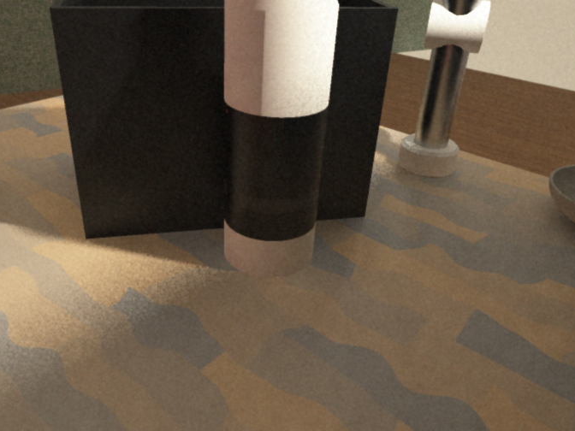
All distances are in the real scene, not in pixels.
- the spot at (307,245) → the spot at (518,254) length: 22.3 cm
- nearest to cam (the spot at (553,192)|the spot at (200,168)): The spot at (200,168)
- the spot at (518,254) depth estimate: 54.8 cm
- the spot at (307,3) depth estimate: 37.2 cm
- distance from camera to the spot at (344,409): 36.4 cm
